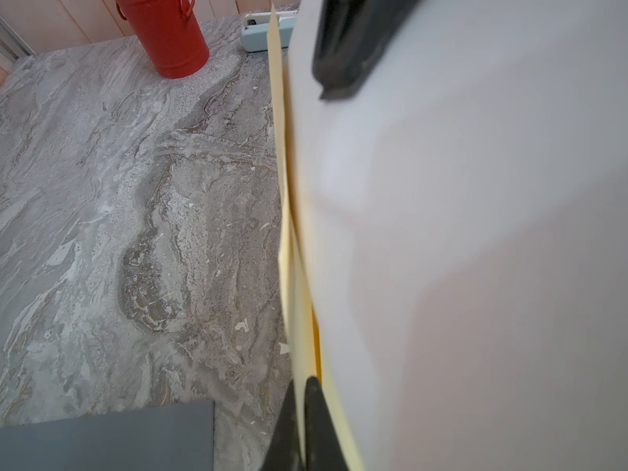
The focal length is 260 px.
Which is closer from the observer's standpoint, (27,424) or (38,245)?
(27,424)

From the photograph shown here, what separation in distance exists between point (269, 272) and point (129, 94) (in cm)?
37.5

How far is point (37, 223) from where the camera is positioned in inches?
12.78

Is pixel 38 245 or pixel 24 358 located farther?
pixel 38 245

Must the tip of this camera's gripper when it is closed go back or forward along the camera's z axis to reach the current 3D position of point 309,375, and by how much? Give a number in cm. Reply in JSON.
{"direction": "back", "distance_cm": 1.8}

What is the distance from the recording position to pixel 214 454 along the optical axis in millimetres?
210

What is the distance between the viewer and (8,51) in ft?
1.588

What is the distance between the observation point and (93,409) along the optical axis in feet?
0.761

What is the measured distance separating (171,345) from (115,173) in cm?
23.8

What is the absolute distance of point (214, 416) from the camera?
0.222 m

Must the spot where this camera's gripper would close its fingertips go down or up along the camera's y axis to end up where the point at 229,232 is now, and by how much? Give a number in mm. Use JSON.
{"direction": "up", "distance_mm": 55}

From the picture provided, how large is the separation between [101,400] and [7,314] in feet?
0.519

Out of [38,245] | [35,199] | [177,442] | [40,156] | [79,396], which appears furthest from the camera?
[40,156]

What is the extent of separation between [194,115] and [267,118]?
0.360 ft

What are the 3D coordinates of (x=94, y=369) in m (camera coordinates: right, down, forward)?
(-0.212, 0.121, 0.246)

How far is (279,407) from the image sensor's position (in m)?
0.221

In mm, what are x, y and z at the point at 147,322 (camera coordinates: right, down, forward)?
(-168, 82, 261)

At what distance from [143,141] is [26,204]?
0.545 ft

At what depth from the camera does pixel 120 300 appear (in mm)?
273

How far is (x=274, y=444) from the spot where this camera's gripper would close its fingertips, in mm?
30

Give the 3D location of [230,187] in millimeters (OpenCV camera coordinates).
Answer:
(-101, -54, 319)

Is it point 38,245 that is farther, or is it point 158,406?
point 38,245

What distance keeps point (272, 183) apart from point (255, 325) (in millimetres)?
154

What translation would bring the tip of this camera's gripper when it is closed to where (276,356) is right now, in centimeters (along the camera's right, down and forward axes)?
(-3.2, 5.1, 14.4)

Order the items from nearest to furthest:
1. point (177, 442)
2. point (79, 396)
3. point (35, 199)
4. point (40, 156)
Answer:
point (177, 442) < point (79, 396) < point (35, 199) < point (40, 156)

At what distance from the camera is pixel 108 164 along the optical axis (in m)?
0.355

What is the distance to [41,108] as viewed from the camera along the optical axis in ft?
1.380
